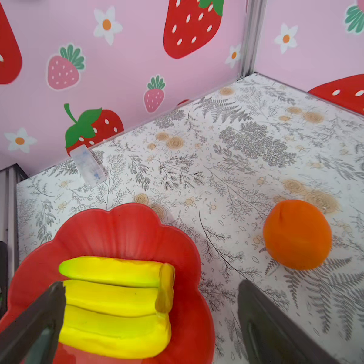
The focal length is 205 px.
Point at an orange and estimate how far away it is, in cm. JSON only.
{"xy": [297, 234], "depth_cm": 23.7}
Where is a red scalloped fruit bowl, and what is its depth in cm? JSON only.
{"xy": [126, 232], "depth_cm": 30.9}
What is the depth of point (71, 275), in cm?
26.7
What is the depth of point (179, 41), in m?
0.518
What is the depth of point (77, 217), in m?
0.314
